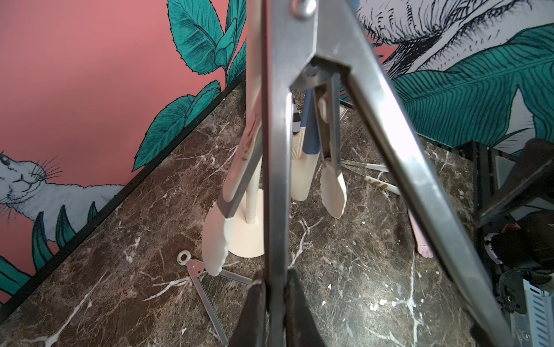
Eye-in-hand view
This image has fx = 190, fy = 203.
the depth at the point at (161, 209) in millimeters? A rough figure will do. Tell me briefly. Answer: About 413 millimetres from the camera.
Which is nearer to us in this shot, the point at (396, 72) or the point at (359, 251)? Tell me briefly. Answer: The point at (359, 251) is the nearer one.
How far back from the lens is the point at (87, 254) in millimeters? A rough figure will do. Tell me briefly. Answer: About 361 millimetres.
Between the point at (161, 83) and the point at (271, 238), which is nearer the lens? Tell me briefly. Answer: the point at (271, 238)
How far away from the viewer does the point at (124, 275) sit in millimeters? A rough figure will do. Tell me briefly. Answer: 350 millimetres or so.
